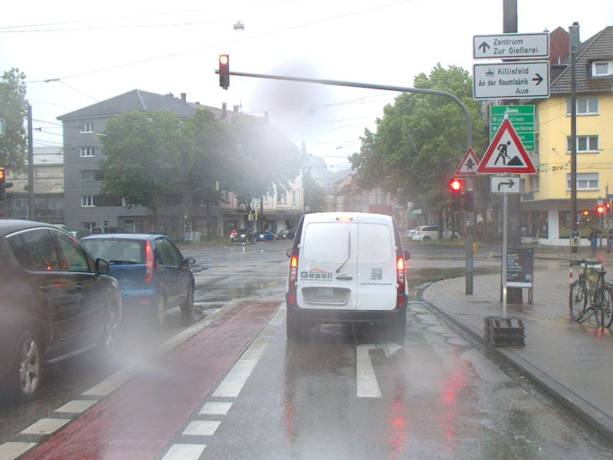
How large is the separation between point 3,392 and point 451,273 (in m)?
6.24

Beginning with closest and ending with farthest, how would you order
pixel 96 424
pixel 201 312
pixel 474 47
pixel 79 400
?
pixel 96 424 < pixel 79 400 < pixel 201 312 < pixel 474 47

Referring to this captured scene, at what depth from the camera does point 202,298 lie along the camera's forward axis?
13086 mm

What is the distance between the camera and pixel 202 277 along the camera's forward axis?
42.9 ft

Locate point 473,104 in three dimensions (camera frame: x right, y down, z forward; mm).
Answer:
(3877, -2787, 18998)

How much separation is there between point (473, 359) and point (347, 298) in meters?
1.87

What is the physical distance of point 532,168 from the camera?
11.1 meters

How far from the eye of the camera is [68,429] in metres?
6.67

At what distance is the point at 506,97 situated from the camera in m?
18.8

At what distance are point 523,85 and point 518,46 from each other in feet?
2.84

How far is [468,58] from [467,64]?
0.14 m

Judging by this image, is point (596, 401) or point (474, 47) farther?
point (474, 47)

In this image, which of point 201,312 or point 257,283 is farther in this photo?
point 201,312

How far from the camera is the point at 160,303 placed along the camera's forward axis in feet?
42.9

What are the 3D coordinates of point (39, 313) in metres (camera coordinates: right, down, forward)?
(-2.36, 0.70, 7.44)

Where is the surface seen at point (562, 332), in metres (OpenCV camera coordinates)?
(3.44, 1.31, 10.91)

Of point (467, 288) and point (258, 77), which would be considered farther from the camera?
point (258, 77)

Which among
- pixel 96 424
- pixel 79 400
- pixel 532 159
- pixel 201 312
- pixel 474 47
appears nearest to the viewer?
pixel 96 424

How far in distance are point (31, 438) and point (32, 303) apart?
1.40m

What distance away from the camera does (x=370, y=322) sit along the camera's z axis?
446 inches

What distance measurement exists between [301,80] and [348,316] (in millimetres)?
12115

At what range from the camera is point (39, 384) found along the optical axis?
25.4ft

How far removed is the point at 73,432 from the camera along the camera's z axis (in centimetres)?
649
